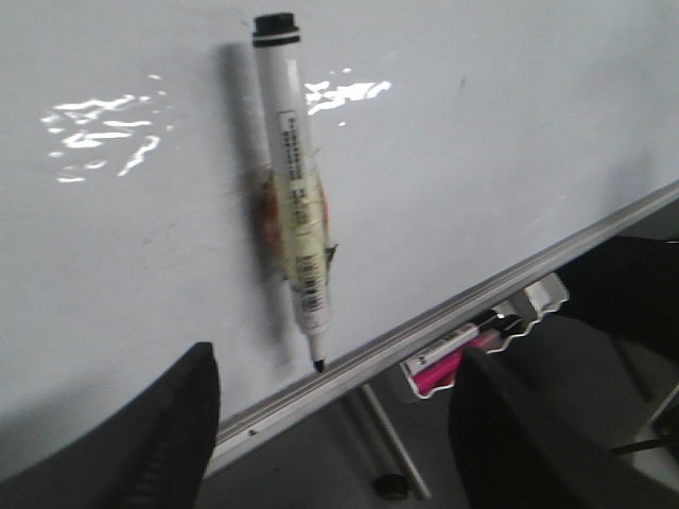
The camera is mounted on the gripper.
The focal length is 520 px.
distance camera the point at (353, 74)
21.4 cm
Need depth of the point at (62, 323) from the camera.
16.6 cm
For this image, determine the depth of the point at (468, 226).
30.0 cm
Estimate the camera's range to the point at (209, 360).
10.2 cm
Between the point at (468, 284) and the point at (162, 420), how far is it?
25.8 cm
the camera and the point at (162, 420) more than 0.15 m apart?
Nope
